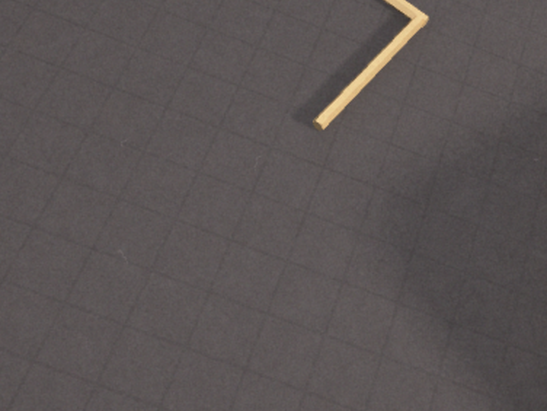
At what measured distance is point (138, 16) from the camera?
236 millimetres

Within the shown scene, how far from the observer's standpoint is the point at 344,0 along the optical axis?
25.0 centimetres

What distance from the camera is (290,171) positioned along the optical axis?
0.707 feet

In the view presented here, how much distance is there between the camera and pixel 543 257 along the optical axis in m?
0.21

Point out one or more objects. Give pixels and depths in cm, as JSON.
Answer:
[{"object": "hex key", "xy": [380, 57], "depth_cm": 23.5}]

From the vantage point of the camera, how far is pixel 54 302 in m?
0.19

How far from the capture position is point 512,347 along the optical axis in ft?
0.64
